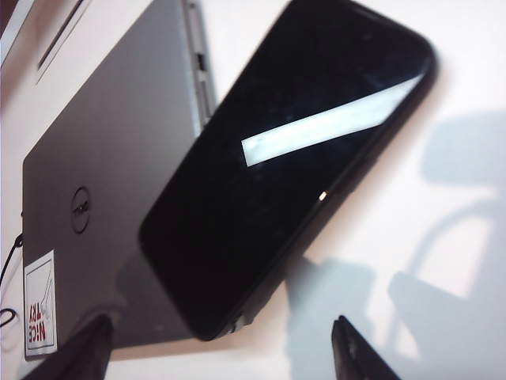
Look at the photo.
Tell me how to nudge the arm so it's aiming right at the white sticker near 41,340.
Relative to where the gripper currently aims, the white sticker near 41,340 lies 0.203 m left and 0.224 m down.

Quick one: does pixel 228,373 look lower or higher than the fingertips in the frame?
Pixel 228,373 is lower in the frame.

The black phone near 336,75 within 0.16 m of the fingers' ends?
Yes.

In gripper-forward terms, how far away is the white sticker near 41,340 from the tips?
Only counting the approach direction, the white sticker near 41,340 is forward of the fingertip plane by 0.154 m.

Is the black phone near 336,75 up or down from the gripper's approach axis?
In the gripper frame, pointing straight at the black phone near 336,75 requires the gripper to move up.

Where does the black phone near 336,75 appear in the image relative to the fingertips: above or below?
In the image, the black phone near 336,75 is above the fingertips.

